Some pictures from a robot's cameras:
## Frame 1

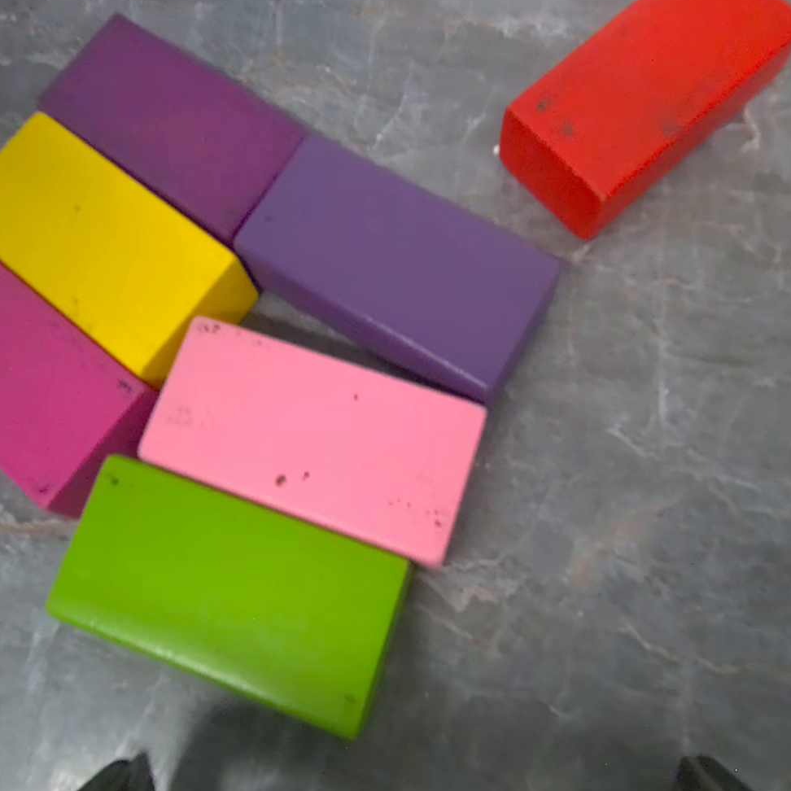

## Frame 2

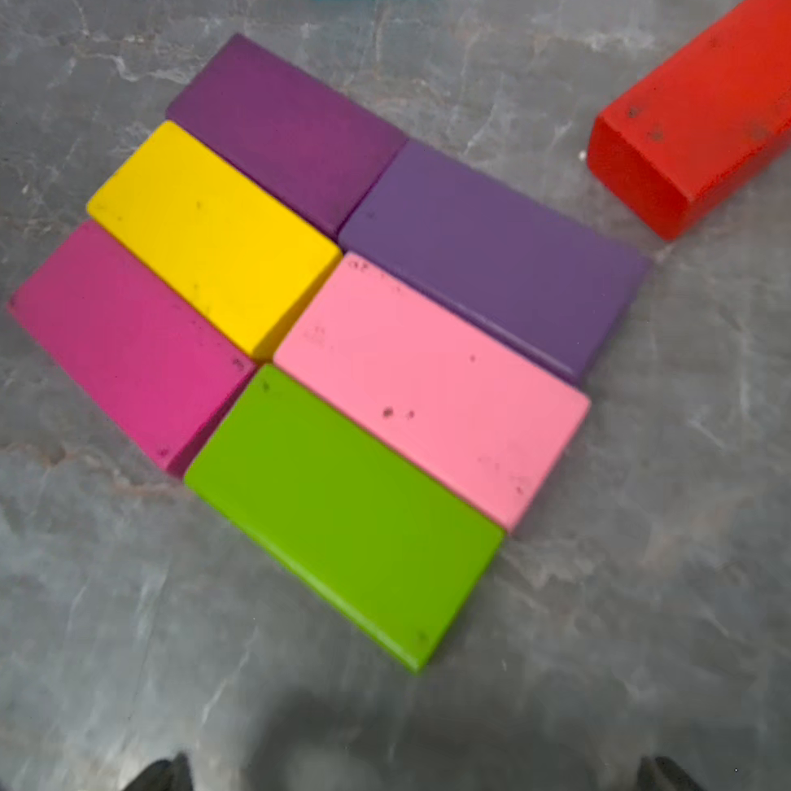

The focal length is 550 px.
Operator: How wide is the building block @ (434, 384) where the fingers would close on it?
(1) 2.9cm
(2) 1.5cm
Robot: (1)
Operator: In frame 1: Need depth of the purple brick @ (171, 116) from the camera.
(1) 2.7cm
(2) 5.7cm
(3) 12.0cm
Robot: (3)
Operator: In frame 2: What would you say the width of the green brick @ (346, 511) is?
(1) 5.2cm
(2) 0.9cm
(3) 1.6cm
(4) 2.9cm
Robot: (4)
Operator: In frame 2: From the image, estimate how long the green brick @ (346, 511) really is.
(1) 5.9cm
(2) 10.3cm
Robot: (1)
